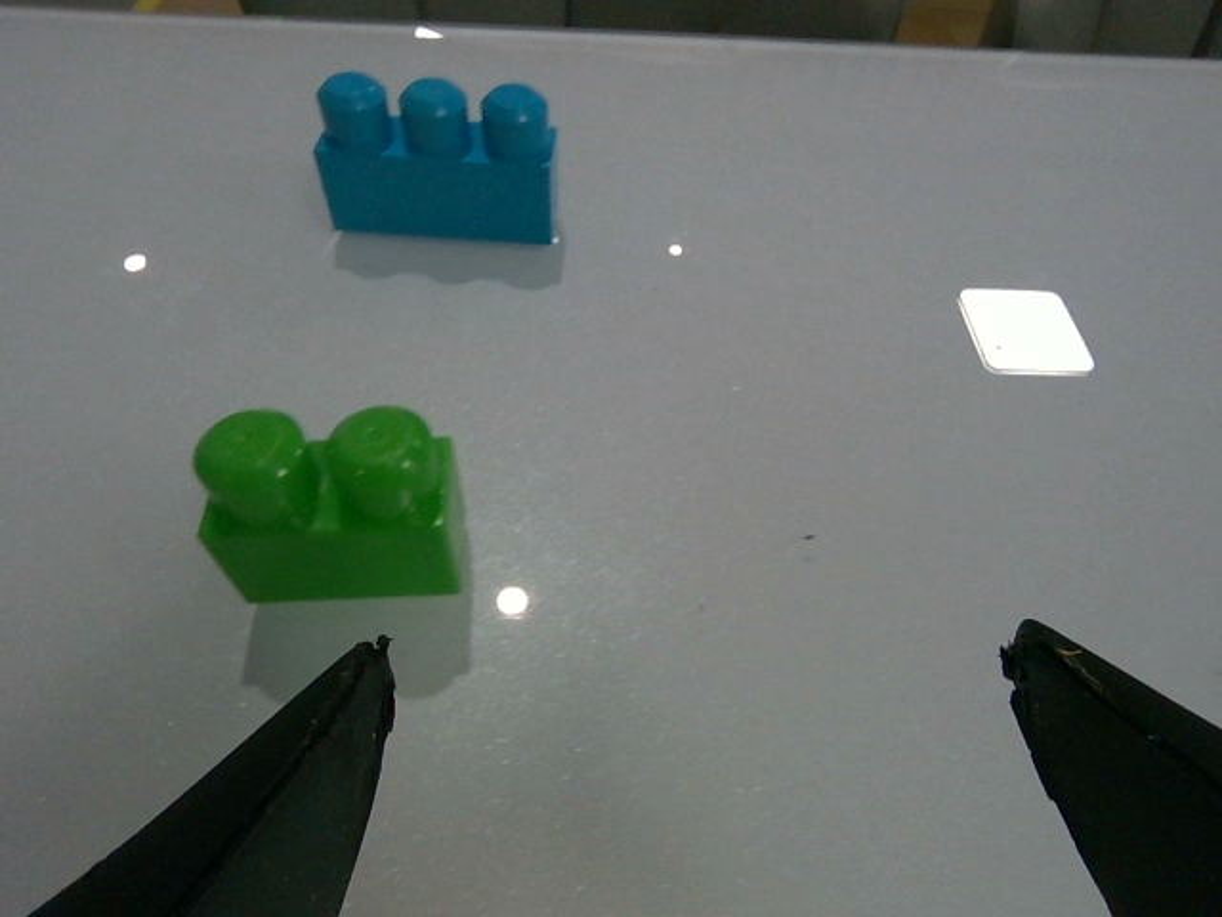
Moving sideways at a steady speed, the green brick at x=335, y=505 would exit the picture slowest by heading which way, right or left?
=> right
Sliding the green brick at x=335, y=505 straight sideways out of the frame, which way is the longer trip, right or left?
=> right
